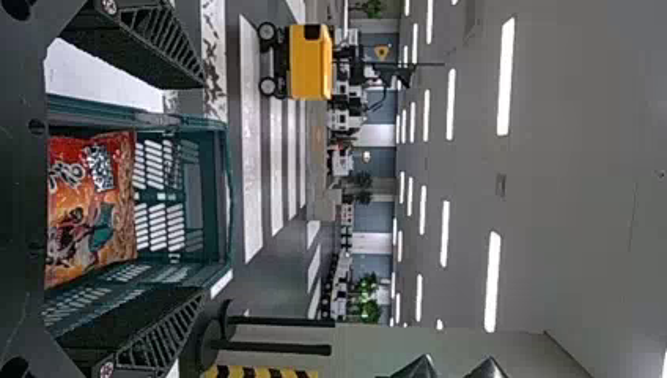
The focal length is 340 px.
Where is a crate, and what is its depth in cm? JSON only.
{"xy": [181, 163], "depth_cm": 46.4}
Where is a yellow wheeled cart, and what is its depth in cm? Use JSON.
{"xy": [299, 43], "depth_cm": 340.5}
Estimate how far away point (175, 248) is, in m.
0.477
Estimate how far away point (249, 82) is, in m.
3.209
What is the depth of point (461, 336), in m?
2.863
